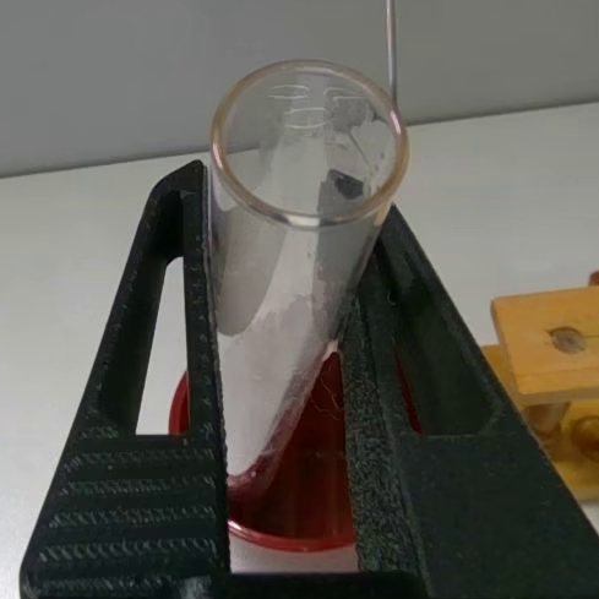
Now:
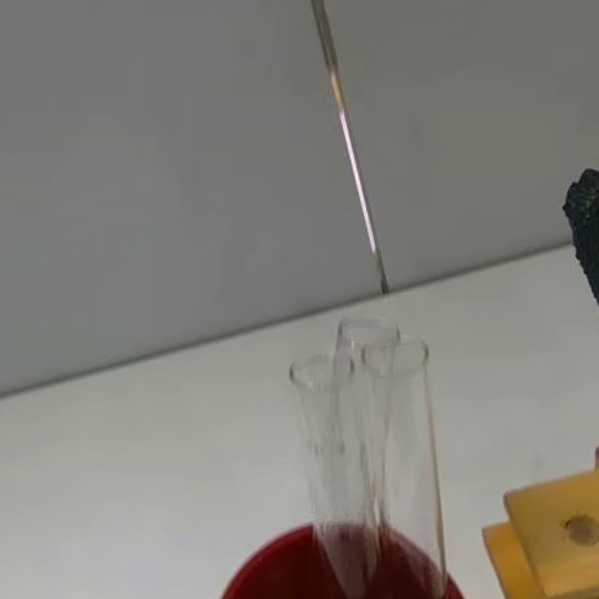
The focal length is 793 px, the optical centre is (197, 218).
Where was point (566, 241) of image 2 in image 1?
[586, 99]
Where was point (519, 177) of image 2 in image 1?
[554, 18]
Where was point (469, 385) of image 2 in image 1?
[462, 223]
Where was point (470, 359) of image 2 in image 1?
[468, 199]
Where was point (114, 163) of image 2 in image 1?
out of view
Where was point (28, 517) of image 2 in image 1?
[1, 296]
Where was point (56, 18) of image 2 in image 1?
out of view
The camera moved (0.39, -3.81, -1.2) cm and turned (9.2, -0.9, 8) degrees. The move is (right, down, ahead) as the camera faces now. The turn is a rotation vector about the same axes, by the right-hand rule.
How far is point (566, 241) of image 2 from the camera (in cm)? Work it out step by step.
Same point in image 1: (586, 99)
Lens distortion: small
With the camera's turn undone = (586, 99) rotated by (-9.2, 0.9, -8) degrees = (584, 173)
Shift in y = 173 - 241 = -68 px
Pixels from centre = 173 - 218 = -45 px
Depth = (focal length × move down - pixels from centre × move ahead) / shift = (793 × (-3.81) - (-45) × (-1.2)) / (-68) = (-3021.33 - 54) / (-68) = -3075.33 / (-68) = 45.2 cm
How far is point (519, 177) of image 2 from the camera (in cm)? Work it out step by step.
Same point in image 1: (554, 18)
Lens distortion: small
With the camera's turn undone = (554, 18) rotated by (-9.2, 0.9, -8) degrees = (536, 101)
Shift in y = 101 - 177 = -76 px
Pixels from centre = 101 - 218 = -117 px
Depth = (focal length × move down - pixels from centre × move ahead) / shift = (793 × (-3.81) - (-117) × (-1.2)) / (-76) = (-3021.33 - 140.4) / (-76) = -3161.73 / (-76) = 41.6 cm
